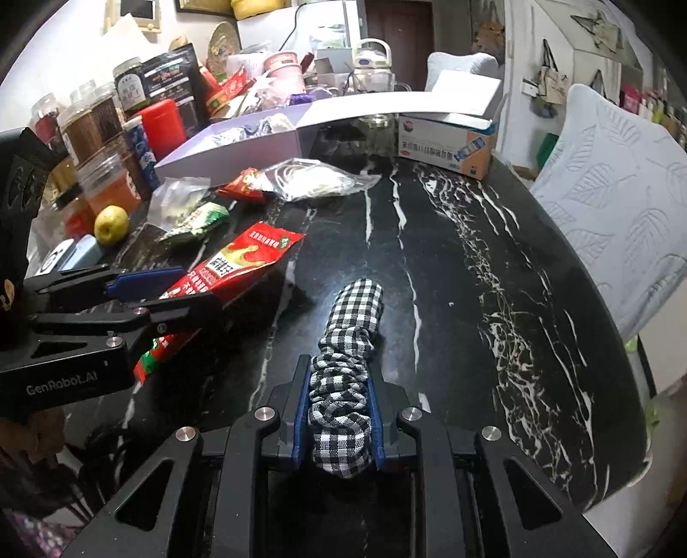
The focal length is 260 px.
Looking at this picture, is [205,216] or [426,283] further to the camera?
[205,216]

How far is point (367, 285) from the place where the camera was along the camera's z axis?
0.447ft

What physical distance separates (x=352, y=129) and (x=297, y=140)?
0.21 m

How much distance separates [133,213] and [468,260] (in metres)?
0.44

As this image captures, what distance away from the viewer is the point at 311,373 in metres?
0.11

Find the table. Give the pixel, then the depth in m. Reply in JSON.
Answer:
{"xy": [451, 266], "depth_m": 0.179}

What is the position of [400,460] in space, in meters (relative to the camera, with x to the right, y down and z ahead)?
(0.018, 0.048, 0.063)

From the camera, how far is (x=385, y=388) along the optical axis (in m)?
0.09

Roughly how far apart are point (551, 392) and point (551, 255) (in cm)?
13.3

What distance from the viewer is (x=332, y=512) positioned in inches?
3.54

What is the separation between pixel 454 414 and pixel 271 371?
10.2 centimetres

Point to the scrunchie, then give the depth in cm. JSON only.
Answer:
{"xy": [344, 374], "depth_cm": 9.7}

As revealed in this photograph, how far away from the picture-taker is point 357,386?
9.5 cm

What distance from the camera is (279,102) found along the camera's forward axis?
16.34 inches

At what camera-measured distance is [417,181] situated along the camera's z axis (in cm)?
26.6

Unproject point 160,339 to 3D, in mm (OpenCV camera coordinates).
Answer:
(-96, 25, 118)

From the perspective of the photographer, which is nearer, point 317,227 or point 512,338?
point 512,338

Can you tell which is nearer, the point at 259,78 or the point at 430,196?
the point at 430,196

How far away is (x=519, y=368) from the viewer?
0.12 m
